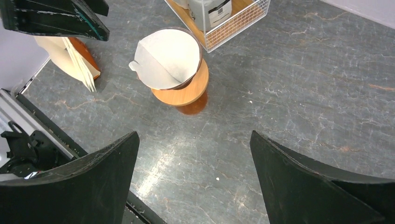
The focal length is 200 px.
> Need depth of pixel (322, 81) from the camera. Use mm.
491
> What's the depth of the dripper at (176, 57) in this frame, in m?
0.366
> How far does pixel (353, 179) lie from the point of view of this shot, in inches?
2.5
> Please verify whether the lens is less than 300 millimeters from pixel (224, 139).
no
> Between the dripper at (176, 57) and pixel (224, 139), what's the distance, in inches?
9.2
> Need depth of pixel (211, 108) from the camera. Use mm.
516
